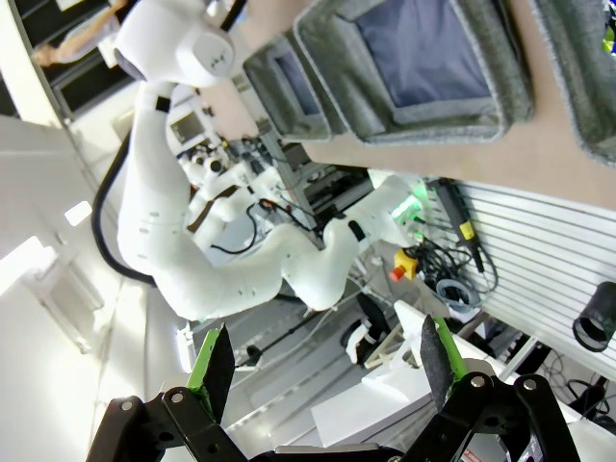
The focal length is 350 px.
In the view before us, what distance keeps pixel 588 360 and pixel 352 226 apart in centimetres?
67.0

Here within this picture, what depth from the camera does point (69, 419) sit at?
160.1cm

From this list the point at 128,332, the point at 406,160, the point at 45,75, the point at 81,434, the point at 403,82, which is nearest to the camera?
the point at 403,82

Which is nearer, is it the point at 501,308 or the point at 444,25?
the point at 444,25

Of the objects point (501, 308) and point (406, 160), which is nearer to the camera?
point (406, 160)

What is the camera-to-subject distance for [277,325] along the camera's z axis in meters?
4.50

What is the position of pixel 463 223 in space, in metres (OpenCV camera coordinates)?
(0.353, -0.036, 0.740)

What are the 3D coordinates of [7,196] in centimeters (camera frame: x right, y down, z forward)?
(-268.8, -38.4, 231.2)

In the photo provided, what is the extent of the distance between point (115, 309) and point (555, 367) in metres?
3.85

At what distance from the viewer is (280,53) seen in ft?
2.36

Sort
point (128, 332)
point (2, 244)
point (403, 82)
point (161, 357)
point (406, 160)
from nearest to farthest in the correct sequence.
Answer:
point (403, 82) → point (406, 160) → point (2, 244) → point (128, 332) → point (161, 357)

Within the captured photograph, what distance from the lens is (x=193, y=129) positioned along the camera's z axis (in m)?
5.64

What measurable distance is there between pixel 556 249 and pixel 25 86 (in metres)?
6.48

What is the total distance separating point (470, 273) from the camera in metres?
0.87

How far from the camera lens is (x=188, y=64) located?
0.40 meters

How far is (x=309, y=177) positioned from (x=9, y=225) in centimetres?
249.5

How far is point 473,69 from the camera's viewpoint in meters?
0.35

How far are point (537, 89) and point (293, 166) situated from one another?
1.70 metres

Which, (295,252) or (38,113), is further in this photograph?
(38,113)

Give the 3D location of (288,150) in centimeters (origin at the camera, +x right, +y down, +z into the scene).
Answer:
(-10.3, -50.0, 194.0)

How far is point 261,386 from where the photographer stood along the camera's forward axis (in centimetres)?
413.1

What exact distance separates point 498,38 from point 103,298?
147.50 inches

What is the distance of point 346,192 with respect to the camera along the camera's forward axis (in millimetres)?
2126
